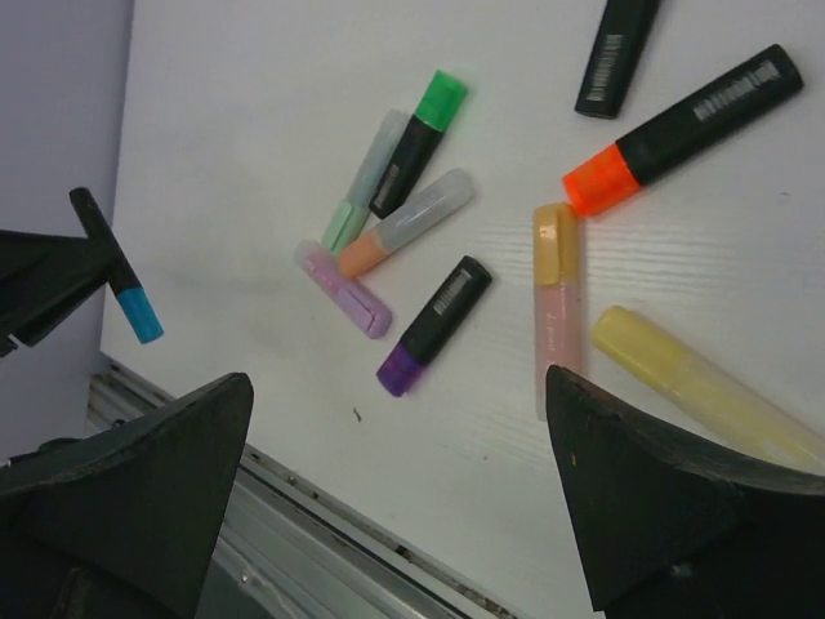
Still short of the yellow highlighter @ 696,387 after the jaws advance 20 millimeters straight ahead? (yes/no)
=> yes
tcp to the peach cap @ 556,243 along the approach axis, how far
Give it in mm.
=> 119
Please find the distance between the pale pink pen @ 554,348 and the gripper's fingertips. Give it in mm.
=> 144
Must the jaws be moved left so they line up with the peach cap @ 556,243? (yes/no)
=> no
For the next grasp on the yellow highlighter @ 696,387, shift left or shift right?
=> right
